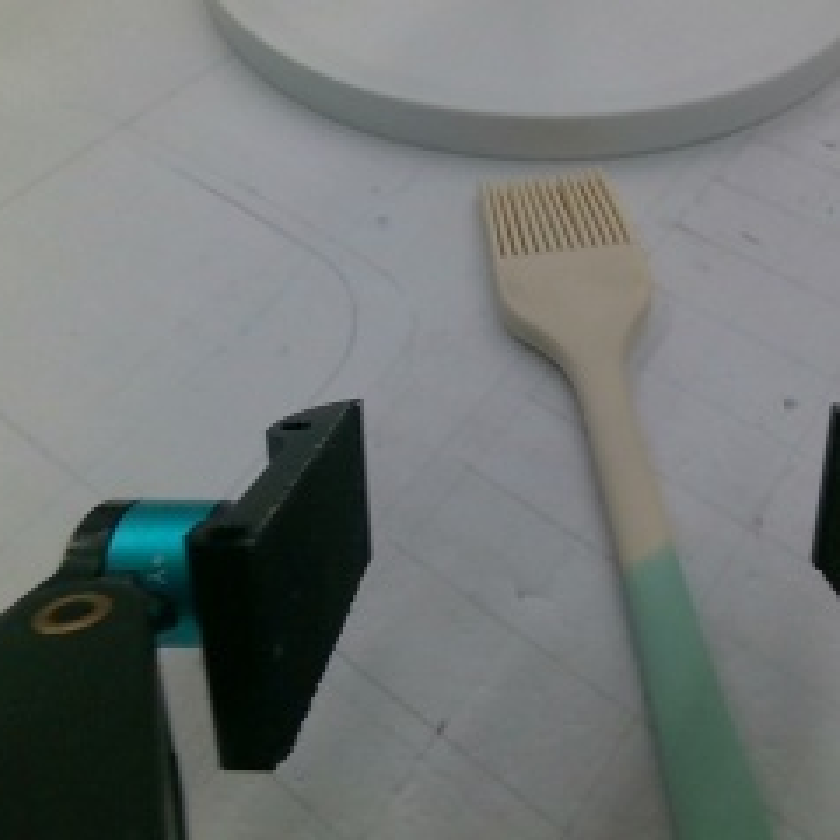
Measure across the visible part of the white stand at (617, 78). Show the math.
Physical span ≈ 14.7 cm
Edges: (267, 78), (827, 78)
Span in pixels = 827 - 267 = 560 px
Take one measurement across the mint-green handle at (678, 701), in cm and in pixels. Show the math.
Physical span ≈ 1.2 cm
Edges: (648, 709), (720, 691)
Span in pixels = √((720 - 648)² + (709 - 691)²) = 74 px
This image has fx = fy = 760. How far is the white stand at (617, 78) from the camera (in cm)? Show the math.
Distance = focal length · physical span / span in pixels = 760 · 14.7 / 560 = 19.9 cm
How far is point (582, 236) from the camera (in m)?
0.170
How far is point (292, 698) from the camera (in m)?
0.076
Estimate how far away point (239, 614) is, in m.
0.069
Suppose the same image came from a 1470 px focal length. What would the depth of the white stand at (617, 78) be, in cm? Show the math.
Distance = focal length · physical span / span in pixels = 1470 · 14.7 / 560 = 38.6 cm
